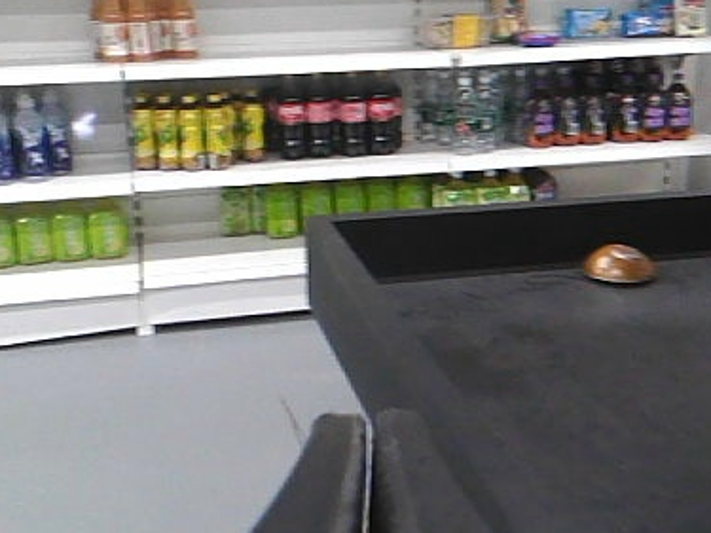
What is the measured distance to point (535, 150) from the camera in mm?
2827

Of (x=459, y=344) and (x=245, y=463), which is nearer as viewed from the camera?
(x=459, y=344)

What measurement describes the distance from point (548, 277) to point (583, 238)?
0.265ft

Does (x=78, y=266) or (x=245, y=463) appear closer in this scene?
(x=245, y=463)

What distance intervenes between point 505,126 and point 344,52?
21.70 inches

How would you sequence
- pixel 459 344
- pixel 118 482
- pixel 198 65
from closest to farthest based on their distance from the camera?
pixel 459 344 < pixel 118 482 < pixel 198 65

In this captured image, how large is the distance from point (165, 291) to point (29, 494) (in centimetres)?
81.3

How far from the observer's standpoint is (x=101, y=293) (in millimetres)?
2539

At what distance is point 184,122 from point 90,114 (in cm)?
39.5

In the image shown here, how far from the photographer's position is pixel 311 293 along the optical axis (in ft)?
3.295

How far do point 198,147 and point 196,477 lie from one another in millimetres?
1034

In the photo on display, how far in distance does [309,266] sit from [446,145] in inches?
78.92

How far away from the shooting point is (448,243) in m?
1.036

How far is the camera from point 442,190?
9.256ft

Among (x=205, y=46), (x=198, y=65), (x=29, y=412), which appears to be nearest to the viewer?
(x=29, y=412)

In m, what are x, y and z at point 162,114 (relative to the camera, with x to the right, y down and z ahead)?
(-0.534, -0.418, 2.584)

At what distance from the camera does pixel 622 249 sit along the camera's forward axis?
1.029m

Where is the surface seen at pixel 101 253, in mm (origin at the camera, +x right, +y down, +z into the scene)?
(-734, -38, 2721)

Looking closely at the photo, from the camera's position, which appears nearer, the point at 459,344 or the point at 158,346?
the point at 459,344

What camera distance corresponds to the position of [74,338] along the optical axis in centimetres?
260.1

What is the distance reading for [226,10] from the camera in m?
2.768

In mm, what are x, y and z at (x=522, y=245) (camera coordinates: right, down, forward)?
(188, -23, 1056)

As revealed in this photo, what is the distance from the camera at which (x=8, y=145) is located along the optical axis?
2.515m
